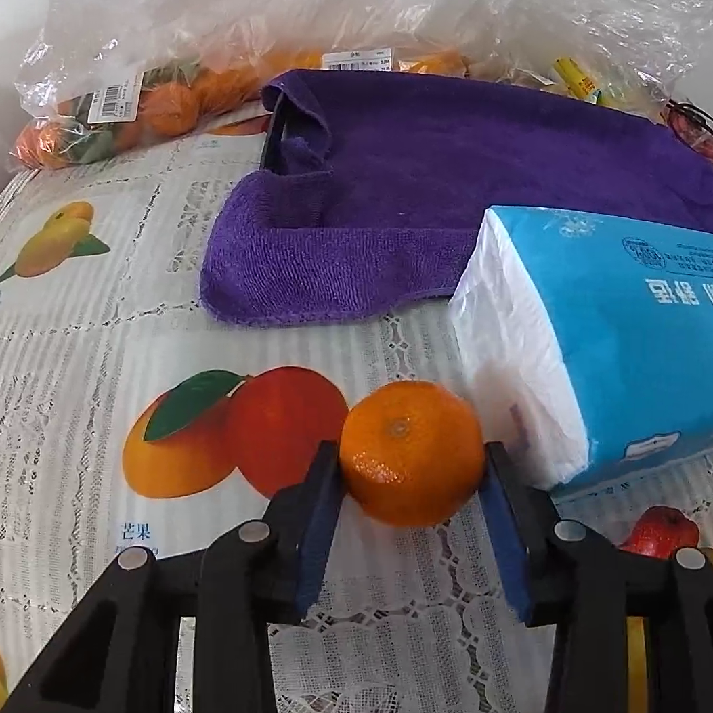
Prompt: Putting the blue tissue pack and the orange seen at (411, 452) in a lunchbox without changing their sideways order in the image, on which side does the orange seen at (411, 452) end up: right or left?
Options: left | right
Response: left

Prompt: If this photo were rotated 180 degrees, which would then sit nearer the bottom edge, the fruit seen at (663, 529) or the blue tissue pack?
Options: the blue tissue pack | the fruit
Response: the blue tissue pack

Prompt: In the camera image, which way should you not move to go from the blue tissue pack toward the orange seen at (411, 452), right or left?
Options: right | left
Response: right

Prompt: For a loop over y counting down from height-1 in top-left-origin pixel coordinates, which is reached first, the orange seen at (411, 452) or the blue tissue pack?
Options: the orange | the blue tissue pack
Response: the orange

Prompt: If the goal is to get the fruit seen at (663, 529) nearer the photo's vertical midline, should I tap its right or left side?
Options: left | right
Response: right

